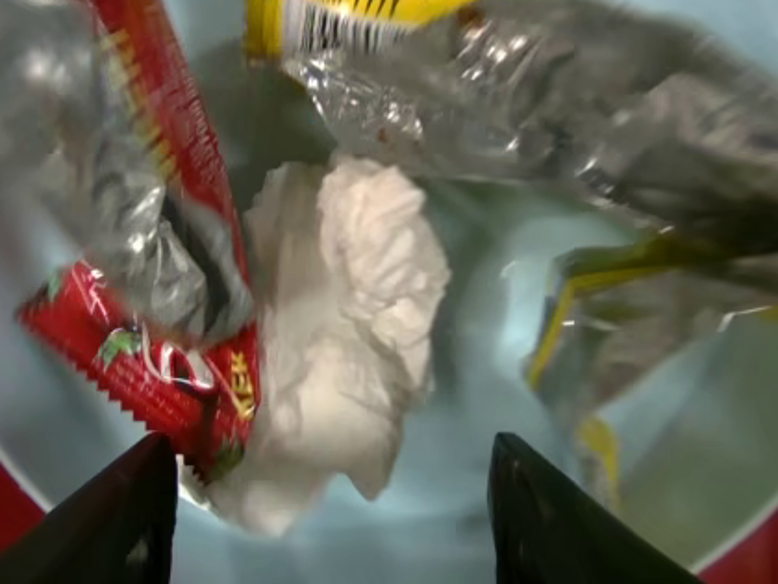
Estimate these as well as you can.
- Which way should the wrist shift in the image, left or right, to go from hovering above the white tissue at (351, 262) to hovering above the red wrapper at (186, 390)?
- left
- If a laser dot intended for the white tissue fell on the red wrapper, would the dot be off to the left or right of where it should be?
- left
